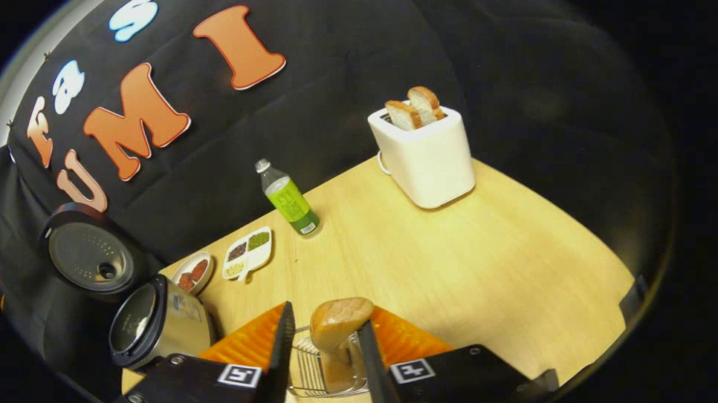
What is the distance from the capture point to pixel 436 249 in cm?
35.5

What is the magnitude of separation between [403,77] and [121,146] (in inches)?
36.61

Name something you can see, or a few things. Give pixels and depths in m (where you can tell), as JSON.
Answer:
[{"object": "wire holder", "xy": [315, 375]}, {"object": "spoon", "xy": [339, 323], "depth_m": 0.112}]

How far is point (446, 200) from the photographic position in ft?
1.334

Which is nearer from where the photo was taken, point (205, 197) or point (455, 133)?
point (455, 133)

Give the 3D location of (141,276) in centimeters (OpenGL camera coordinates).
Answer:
(-43.6, -18.4, -31.0)

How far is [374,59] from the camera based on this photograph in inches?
22.59

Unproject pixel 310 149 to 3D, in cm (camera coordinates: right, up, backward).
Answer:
(-14.2, 17.6, -68.1)

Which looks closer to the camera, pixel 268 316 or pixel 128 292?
pixel 268 316

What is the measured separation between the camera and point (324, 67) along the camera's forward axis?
21.90 inches

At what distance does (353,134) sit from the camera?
69.2 cm

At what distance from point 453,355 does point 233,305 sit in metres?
0.491

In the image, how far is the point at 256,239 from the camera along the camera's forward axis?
58.0 cm

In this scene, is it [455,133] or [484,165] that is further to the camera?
[484,165]

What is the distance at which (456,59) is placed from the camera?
1.851ft

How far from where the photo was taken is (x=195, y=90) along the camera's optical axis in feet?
1.545

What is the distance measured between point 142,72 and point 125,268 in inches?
24.11

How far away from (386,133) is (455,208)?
0.193 metres
